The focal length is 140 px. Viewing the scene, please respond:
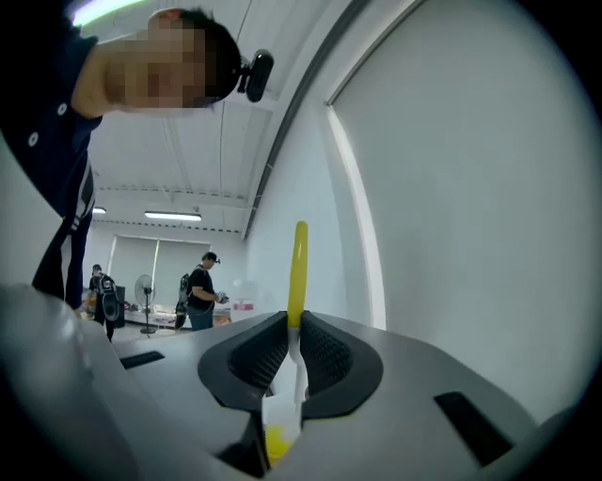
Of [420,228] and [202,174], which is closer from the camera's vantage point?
[420,228]

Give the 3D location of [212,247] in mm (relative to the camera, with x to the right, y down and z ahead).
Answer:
(-2249, 198, 3282)

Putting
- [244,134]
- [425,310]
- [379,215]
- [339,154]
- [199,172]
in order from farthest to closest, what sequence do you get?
[199,172] > [244,134] > [339,154] > [379,215] > [425,310]

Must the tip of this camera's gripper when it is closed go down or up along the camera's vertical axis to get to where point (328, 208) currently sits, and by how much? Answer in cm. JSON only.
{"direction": "up", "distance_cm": 18.1}

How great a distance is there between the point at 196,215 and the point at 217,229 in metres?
1.238

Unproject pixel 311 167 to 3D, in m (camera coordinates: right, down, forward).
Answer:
(0.062, -0.393, 0.722)

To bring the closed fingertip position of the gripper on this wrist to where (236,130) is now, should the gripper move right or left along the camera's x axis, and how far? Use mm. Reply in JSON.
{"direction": "left", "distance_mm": 692}

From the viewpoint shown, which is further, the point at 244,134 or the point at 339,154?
the point at 244,134

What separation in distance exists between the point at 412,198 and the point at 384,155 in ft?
0.738

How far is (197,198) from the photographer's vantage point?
2.115 m

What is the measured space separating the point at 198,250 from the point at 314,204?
3.696 metres

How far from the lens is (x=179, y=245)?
297.1cm

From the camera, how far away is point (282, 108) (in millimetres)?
987

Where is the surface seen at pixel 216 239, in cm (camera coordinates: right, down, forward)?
(-217.9, -1.8, 339.6)

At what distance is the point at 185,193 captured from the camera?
2.041m

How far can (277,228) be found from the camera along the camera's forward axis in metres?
1.207

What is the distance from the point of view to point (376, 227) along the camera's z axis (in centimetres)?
50.2

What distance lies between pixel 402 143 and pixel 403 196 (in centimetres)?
20.4

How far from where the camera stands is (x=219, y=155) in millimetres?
1520

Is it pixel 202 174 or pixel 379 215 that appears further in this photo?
pixel 202 174

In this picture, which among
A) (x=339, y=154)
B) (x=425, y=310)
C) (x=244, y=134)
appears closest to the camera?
(x=425, y=310)

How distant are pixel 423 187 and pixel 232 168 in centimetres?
212.2

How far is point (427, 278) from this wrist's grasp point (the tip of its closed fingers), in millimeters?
420

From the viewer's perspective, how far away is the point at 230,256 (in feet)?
11.149

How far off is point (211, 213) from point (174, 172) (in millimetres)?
1199

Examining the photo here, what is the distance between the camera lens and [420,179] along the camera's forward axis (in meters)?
0.339

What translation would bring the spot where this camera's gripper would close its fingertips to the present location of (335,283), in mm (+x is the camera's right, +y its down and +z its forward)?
(127, 97, 365)
